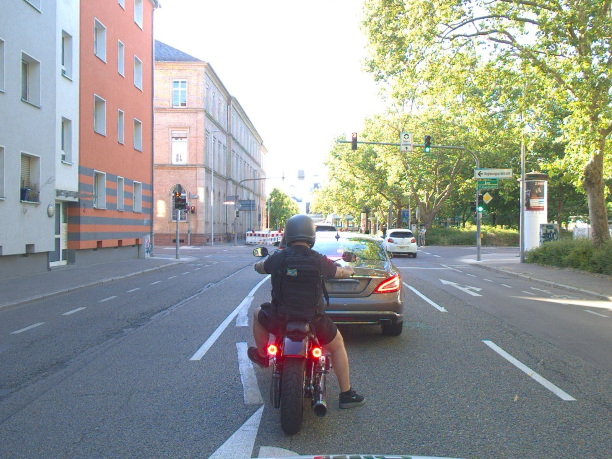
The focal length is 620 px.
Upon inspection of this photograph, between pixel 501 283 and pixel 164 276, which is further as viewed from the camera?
pixel 164 276

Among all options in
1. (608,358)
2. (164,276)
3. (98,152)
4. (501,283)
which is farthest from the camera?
(98,152)

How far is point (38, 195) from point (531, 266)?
17.7m

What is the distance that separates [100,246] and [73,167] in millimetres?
3893

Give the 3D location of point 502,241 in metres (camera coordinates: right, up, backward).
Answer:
(16.49, -0.94, -51.27)

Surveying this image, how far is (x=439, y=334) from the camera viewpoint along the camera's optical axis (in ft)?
29.4

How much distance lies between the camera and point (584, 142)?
1981cm

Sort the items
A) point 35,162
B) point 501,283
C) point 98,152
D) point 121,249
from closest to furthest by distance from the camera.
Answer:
point 501,283 < point 35,162 < point 98,152 < point 121,249

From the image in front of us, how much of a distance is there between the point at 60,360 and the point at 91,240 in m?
16.4

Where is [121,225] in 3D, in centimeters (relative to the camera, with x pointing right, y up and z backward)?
(-787, 14, -2670)

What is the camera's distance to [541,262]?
24.3 metres

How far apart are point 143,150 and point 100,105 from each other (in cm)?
528

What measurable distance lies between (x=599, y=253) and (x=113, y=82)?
63.6 feet

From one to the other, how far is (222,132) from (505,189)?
2725 centimetres

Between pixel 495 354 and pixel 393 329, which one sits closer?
pixel 495 354

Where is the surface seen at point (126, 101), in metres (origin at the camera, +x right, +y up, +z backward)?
(-7.86, 5.33, -27.32)

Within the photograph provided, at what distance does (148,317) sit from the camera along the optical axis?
1116 centimetres

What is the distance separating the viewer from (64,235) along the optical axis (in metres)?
21.8

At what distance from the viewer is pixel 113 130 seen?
25.6 metres

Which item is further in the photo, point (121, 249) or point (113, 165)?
point (121, 249)

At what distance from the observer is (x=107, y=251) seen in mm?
25447

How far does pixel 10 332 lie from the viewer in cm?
946

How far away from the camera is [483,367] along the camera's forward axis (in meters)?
6.75
